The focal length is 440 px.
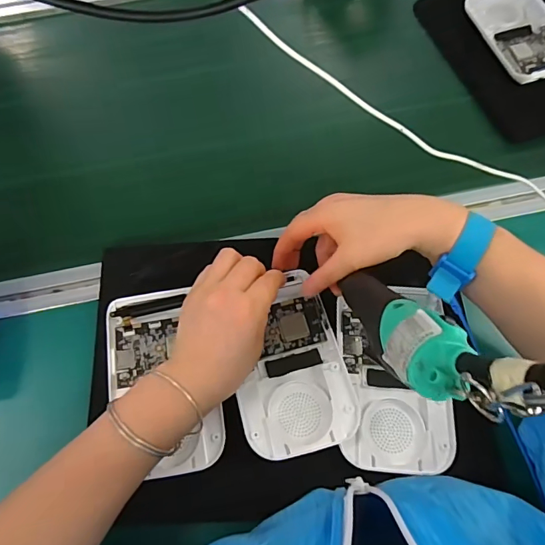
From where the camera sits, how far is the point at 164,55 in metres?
0.701

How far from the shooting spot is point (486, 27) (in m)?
0.553

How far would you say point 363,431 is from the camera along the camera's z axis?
38.0cm

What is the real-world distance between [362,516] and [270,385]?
128 mm

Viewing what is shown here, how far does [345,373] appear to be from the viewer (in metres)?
0.379

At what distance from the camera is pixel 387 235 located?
1.149ft

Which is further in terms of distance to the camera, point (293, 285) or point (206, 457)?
point (293, 285)

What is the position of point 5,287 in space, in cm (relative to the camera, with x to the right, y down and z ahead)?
(-27.9, 1.6, 44.4)

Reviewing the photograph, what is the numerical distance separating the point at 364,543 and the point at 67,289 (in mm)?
364

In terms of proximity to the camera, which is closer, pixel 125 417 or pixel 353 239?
pixel 125 417

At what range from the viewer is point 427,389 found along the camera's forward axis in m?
0.236

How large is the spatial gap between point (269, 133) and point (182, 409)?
525 mm

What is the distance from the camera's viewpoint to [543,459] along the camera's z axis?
1.098 feet

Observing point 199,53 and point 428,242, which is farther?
point 199,53

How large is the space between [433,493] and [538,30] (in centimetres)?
56.0

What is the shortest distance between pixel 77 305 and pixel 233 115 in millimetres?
432

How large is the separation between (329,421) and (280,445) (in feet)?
0.144

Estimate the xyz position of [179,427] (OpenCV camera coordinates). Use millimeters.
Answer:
(-70, 115, 326)

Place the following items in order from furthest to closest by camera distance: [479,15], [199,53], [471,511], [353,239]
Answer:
1. [199,53]
2. [479,15]
3. [353,239]
4. [471,511]

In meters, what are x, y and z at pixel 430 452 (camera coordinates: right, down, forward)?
(0.128, 0.147, 0.369)

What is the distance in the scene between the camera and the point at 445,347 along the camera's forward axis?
0.759ft

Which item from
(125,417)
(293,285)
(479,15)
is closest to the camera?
(125,417)

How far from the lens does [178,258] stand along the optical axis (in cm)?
46.7
